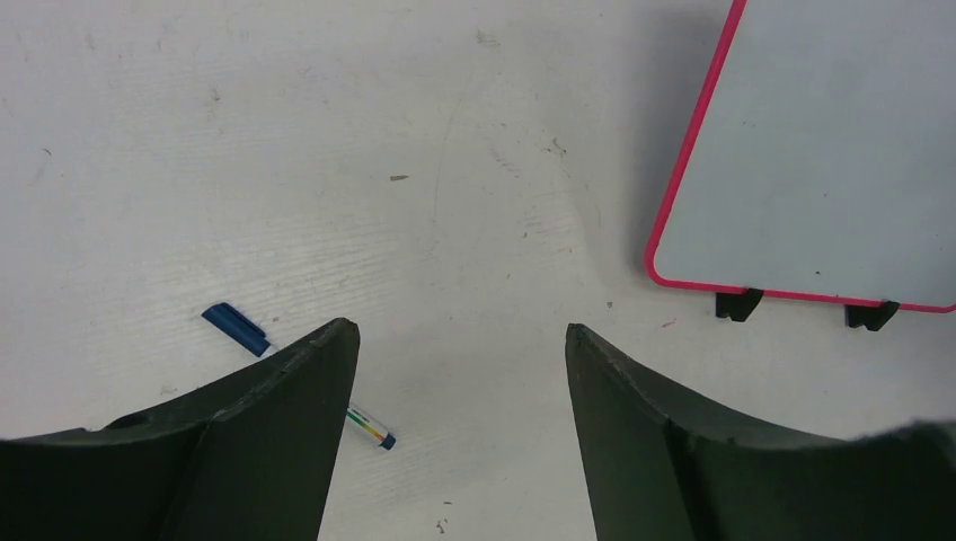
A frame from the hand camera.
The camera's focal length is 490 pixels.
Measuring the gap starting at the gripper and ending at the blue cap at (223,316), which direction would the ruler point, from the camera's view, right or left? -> left
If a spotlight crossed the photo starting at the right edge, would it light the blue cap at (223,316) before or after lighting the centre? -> after
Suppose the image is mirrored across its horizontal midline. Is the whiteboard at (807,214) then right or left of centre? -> right
